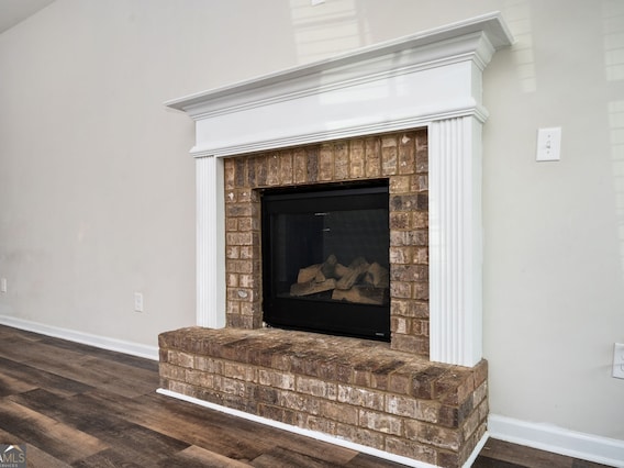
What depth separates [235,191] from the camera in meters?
2.54

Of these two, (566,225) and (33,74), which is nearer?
(566,225)

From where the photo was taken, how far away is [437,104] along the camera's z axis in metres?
1.82

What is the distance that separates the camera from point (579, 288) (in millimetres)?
1714

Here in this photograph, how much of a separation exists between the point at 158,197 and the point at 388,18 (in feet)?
5.51

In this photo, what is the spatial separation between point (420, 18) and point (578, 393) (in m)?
1.55

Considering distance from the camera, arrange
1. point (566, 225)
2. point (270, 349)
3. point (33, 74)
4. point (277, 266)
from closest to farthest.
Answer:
1. point (566, 225)
2. point (270, 349)
3. point (277, 266)
4. point (33, 74)

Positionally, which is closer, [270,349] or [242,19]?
[270,349]

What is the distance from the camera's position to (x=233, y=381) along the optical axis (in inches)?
83.9

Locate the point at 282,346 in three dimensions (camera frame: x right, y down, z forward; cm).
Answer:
(-12, 48, 208)

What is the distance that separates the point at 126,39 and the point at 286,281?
6.43 feet

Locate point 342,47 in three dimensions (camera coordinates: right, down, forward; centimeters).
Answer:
(14, -85, 224)

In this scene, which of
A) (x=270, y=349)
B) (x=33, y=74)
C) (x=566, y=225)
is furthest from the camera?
(x=33, y=74)

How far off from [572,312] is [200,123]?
1922 millimetres

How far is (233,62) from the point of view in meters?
2.64

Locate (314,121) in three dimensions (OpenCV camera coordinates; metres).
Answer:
(0.01, -0.49, 2.14)

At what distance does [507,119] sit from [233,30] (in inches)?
60.6

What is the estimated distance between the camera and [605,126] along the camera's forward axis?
166 centimetres

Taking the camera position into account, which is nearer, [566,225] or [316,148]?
[566,225]

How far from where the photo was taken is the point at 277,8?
8.07 ft

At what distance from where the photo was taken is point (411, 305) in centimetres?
197

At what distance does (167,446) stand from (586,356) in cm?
150

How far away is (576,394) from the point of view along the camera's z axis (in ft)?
5.63
